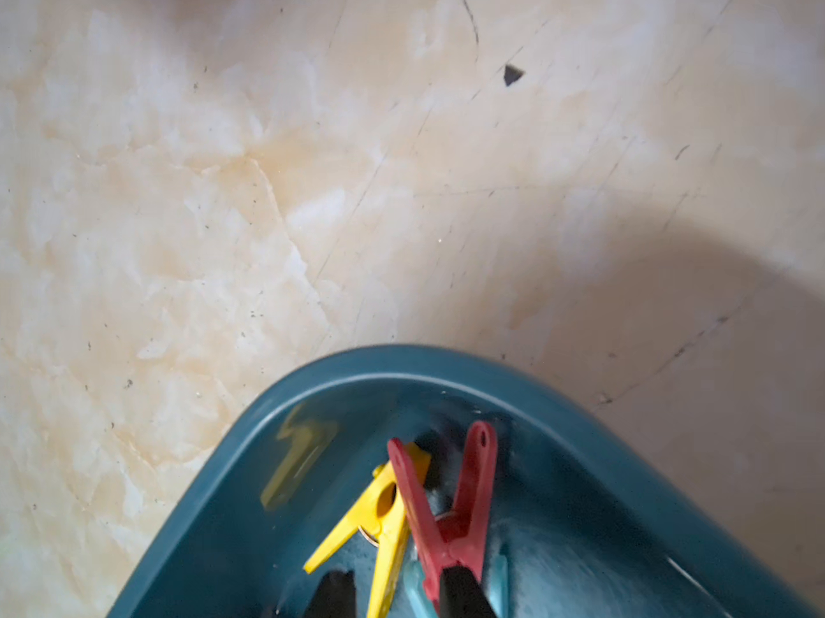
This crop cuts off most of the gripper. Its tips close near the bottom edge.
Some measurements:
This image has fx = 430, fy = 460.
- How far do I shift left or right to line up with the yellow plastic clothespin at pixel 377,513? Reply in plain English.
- 0.5 cm to the left, roughly.
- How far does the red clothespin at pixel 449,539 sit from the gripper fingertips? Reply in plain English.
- It's 2.4 cm.
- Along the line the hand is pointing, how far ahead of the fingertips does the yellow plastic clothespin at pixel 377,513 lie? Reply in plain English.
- Approx. 3.5 cm.
